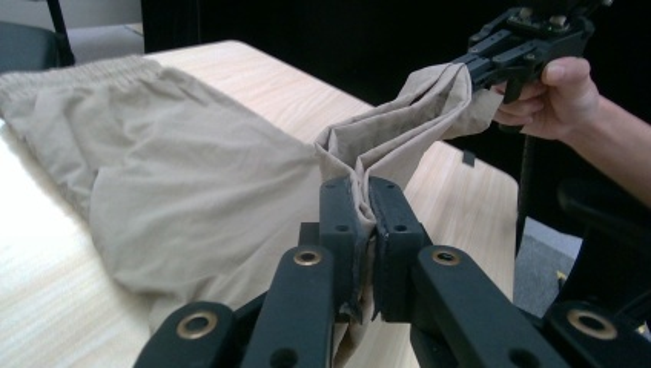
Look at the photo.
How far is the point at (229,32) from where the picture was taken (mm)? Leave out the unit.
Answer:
1603
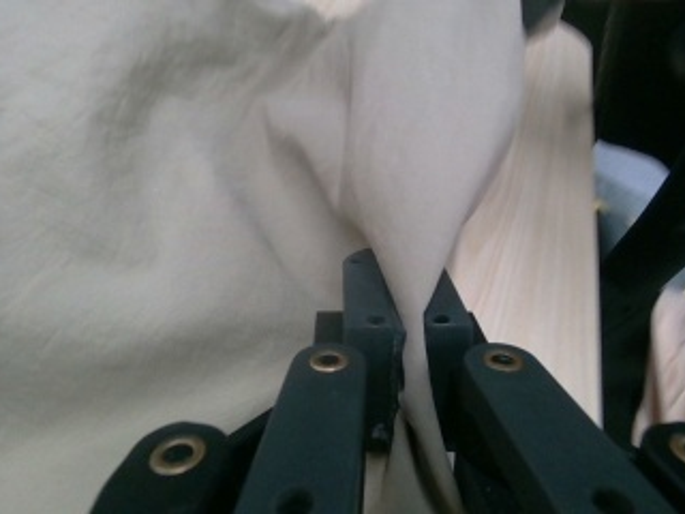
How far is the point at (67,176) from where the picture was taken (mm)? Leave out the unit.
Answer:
180
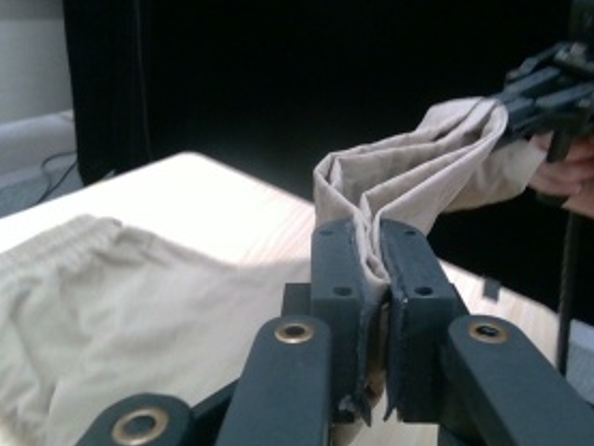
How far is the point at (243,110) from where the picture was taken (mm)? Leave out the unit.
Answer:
1610
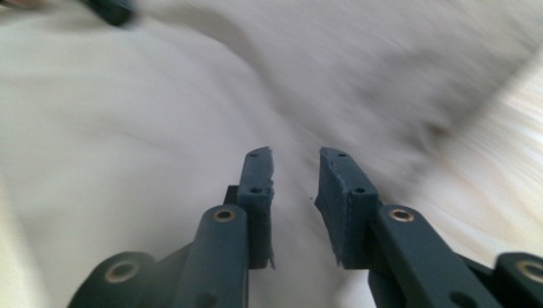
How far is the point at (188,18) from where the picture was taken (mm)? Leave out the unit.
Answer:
236
